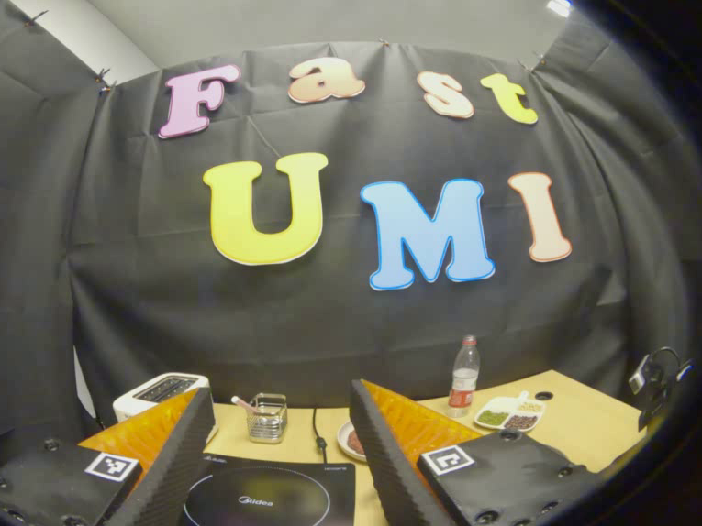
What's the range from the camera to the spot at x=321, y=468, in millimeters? ~373 mm.
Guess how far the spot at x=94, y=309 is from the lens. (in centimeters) ~61.6 cm.
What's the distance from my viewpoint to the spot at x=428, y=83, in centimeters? ~87.3 cm.
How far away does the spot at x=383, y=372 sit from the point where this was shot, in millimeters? ~734 mm.
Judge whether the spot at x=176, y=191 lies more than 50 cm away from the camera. Yes.
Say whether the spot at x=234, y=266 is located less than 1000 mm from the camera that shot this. Yes.
